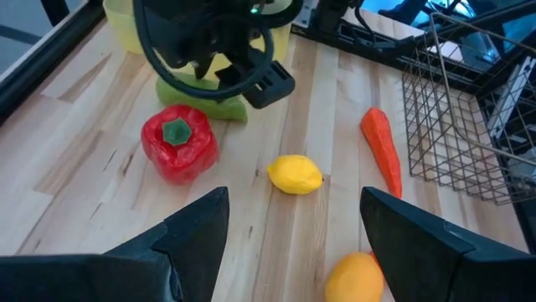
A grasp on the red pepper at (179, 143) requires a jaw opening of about 6.9cm.
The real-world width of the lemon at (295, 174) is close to 4.7cm.
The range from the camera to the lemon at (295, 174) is 32.4cm.
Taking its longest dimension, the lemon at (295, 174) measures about 6.7cm.
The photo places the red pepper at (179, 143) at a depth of 27.2cm.
